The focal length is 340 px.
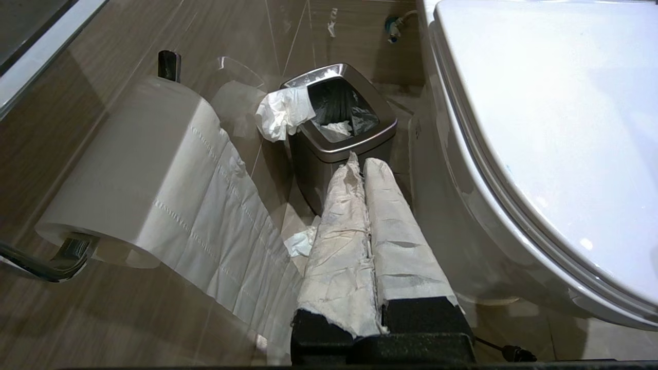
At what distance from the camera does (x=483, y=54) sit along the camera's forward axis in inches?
17.90

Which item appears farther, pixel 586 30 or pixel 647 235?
pixel 586 30

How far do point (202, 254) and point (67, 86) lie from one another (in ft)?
0.465

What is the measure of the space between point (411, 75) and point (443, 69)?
0.585 metres

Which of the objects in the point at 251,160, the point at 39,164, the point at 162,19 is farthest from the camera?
the point at 251,160

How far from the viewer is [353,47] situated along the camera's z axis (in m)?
0.982

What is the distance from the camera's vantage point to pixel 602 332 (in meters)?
0.603

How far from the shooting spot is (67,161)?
0.219 metres

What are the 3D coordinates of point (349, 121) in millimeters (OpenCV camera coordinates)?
(44, -149, 733)

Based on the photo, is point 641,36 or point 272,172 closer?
point 641,36

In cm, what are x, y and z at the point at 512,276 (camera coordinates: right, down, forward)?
(22.6, 10.9, 40.6)

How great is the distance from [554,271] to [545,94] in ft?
0.729

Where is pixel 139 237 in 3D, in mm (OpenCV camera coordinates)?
(-88, 23, 152)

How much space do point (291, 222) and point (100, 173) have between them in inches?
24.92

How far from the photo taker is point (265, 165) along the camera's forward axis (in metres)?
0.633

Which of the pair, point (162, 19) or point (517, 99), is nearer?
point (162, 19)

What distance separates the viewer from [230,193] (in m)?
0.237

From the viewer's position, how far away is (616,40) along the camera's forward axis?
45.8cm

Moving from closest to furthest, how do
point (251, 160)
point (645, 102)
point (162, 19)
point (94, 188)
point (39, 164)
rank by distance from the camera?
point (94, 188) < point (39, 164) < point (162, 19) < point (645, 102) < point (251, 160)

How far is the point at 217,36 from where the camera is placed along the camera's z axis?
40.0 cm

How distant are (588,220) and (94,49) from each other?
44.9 centimetres

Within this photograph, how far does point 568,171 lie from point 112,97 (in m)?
0.436

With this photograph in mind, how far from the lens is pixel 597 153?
0.360 m
